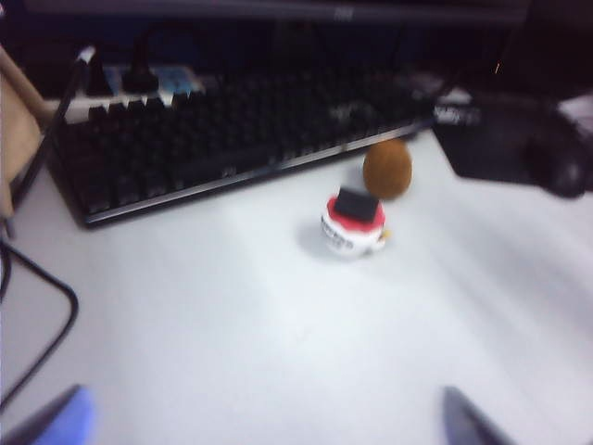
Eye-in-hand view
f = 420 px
Work out how far left or right the doll at pixel (353, 222) is from the claw.
4.7 cm right

How far forward must the end effector still travel before its fingertips come level with the doll at pixel (353, 222)?
23.6 cm

